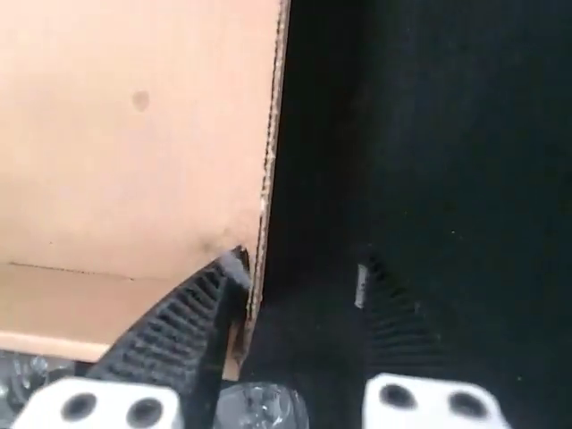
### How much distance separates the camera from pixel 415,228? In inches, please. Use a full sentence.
Measured from the camera, pixel 415,228 is 6 inches away.

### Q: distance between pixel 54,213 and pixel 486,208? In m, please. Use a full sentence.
From pixel 54,213 to pixel 486,208 it is 0.17 meters.

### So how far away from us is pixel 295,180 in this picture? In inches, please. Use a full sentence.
Pixel 295,180 sits 6 inches from the camera.

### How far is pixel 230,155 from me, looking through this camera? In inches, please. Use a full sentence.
In camera coordinates, pixel 230,155 has a depth of 6 inches.

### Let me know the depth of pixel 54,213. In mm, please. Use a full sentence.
Pixel 54,213 sits 162 millimeters from the camera.

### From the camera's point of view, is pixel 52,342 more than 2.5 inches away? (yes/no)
yes

